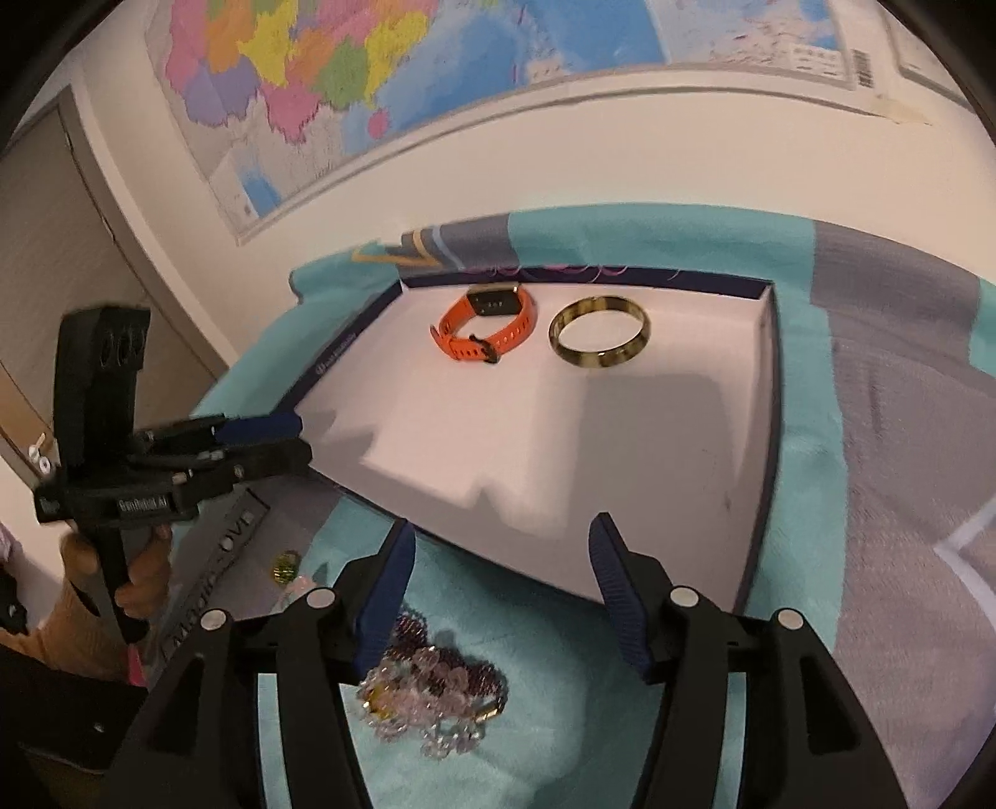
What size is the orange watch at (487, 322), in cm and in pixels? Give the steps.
Real size ≈ 6.8 cm
Opposite edges: (451, 358), (523, 288)
Size in pixels = √((523 - 451)² + (358 - 288)²) = 100 px
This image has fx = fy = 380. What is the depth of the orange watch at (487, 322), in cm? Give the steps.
Depth = focal length × real size / size in pixels = 380 × 6.8 / 100 = 25.8 cm
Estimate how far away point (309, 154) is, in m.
0.338
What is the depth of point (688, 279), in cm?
19.2
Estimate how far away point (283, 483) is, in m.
0.241
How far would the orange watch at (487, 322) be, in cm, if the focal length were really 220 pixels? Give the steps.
Depth = focal length × real size / size in pixels = 220 × 6.8 / 100 = 15.0 cm
